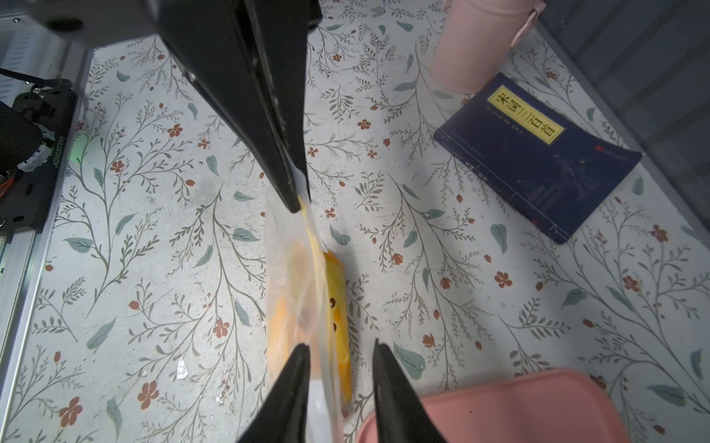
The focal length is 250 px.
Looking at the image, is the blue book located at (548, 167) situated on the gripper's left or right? right
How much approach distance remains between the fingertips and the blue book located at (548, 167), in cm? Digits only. 21.8
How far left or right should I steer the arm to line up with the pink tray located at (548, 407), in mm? right by 173
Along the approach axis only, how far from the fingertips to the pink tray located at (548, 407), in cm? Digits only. 6.1
